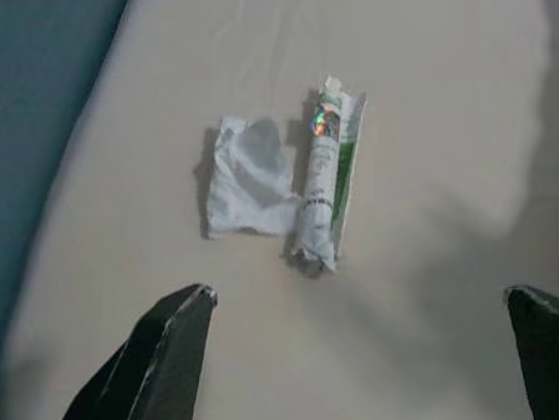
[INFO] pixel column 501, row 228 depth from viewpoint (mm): 312
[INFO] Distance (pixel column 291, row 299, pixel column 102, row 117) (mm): 186
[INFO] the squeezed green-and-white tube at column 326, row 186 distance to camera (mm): 327
